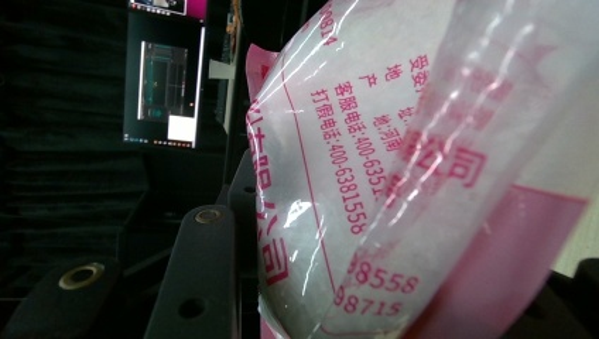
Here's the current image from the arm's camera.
* **pixel (82, 171) distance from lens:** 6.0 feet
* **farther item, pixel (300, 222) vs pixel (133, 154):** pixel (133, 154)
* **pixel (58, 219) range from camera:** 6.1 feet
* **pixel (137, 106) depth estimate:** 5.4 feet
* **pixel (74, 120) depth (from camera):** 5.8 feet
* **pixel (185, 100) camera range:** 5.5 feet
* **straight-line distance pixel (133, 154) to pixel (58, 219):** 2.0 feet
